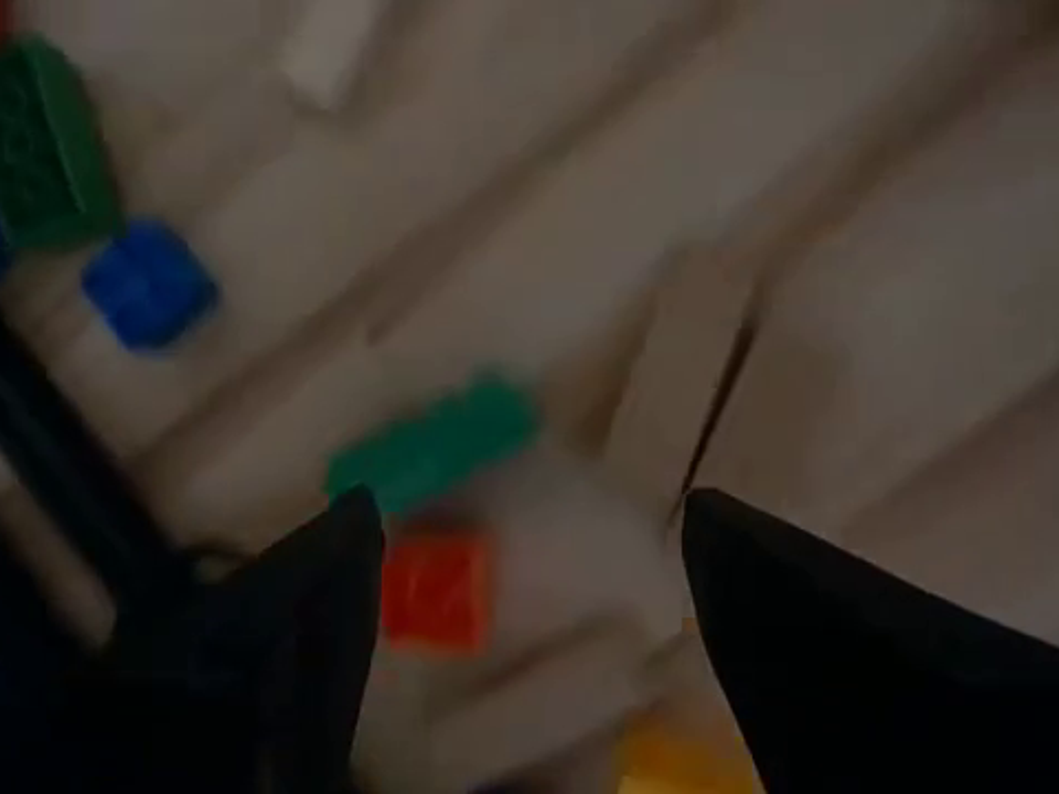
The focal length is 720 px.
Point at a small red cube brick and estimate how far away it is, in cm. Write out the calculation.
Position in the image: (437, 563)
Edges: (435, 534), (435, 649)
Apparent span = 649 - 534 = 115 px
Real span: about 3.5 cm
Distance = focal length * real span / apparent span = 720 * 3.5 / 115 = 21.9 cm
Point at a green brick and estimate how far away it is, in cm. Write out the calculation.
Position in the image: (25, 109)
Edges: (6, 44), (70, 246)
Apparent span = sqrt((70 - 6)^2 + (246 - 44)^2) = 212 px
Real span: about 6.7 cm
Distance = focal length * real span / apparent span = 720 * 6.7 / 212 = 22.8 cm
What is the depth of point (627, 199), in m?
0.220
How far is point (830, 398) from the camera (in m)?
0.212
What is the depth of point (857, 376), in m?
0.211
